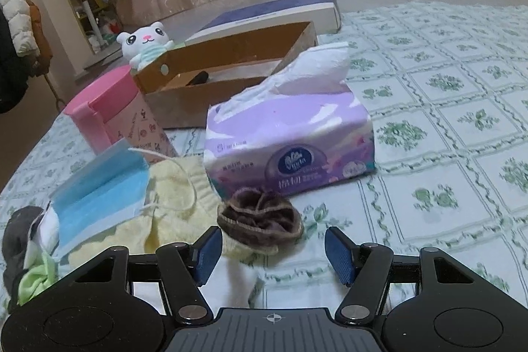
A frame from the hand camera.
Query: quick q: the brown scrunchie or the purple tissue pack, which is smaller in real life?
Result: brown scrunchie
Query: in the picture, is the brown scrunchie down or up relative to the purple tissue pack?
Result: down
